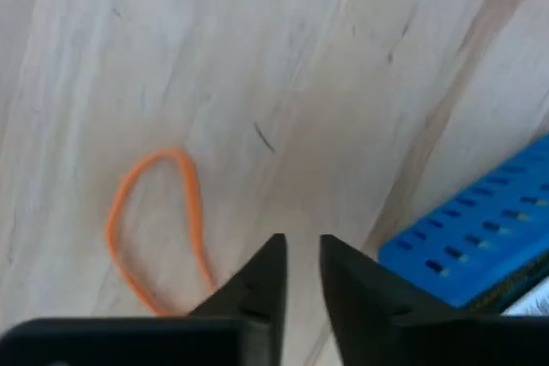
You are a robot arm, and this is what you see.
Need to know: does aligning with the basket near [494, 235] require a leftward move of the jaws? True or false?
False
